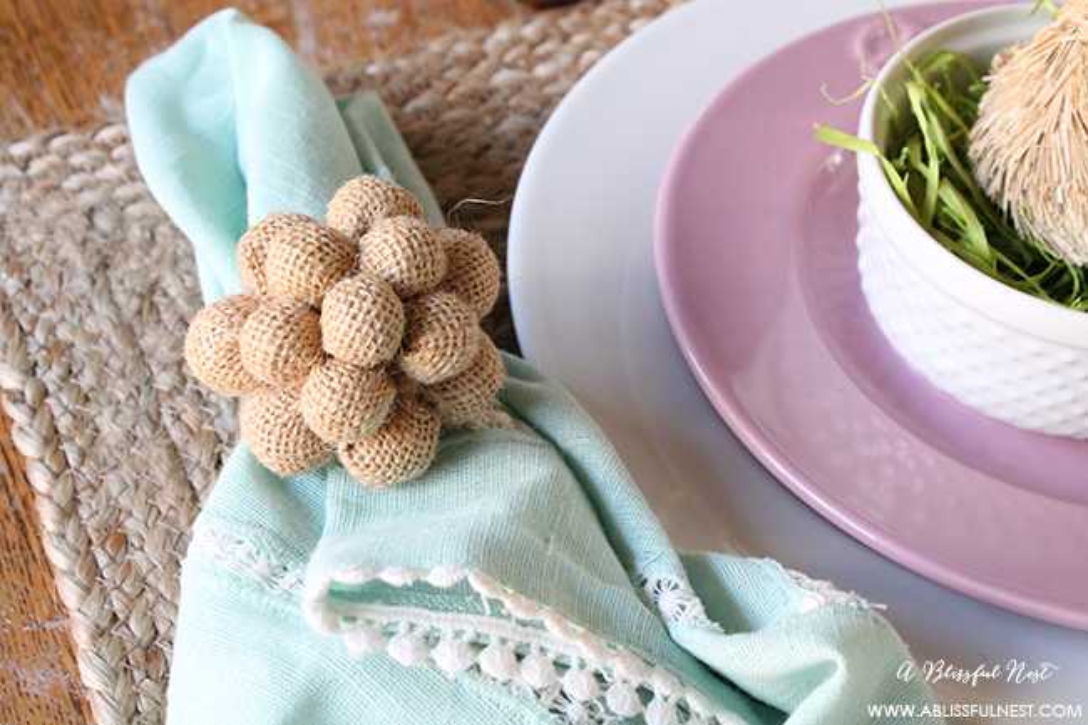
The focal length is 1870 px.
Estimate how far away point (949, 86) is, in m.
0.48
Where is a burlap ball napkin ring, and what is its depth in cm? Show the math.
Position in the image: (354, 337)
Endpoints: (223, 394), (497, 270)
Size in pixels = sqrt((497 - 223)^2 + (394 - 270)^2) = 301 px
Real size: about 6.6 cm
Distance = focal length * real size / size in pixels = 1870 * 6.6 / 301 = 41.0 cm
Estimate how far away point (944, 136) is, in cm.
46.7
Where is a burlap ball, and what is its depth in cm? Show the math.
Position in the image: (395, 446)
Endpoints: (354, 478), (437, 414)
Size in pixels = sqrt((437 - 354)^2 + (478 - 414)^2) = 105 px
Real size: about 2.3 cm
Distance = focal length * real size / size in pixels = 1870 * 2.3 / 105 = 41.0 cm
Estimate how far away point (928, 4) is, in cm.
54.4
